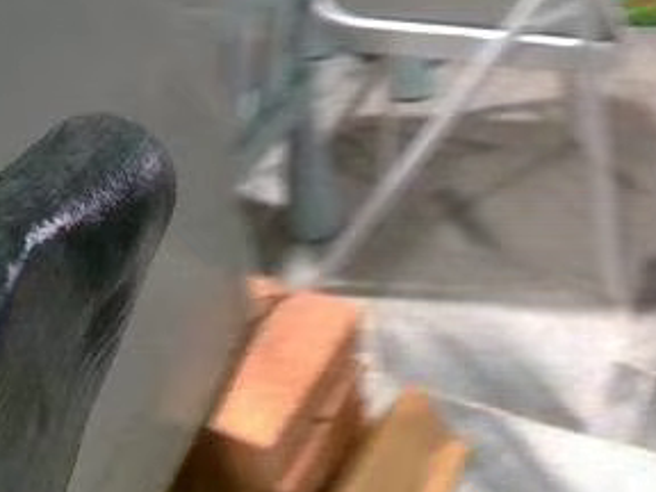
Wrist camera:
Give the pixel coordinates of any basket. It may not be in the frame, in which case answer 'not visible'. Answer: not visible
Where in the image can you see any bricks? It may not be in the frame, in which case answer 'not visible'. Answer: 279,406
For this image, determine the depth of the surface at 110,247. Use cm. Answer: 8.7 centimeters from the camera.
